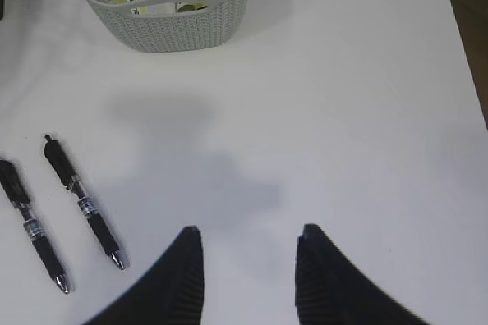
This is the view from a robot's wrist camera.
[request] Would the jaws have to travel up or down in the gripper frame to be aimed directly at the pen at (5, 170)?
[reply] Down.
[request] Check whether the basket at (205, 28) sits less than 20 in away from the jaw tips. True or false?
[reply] True.
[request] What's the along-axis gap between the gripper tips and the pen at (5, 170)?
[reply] 236 mm.
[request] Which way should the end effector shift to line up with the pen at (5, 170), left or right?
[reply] Left.
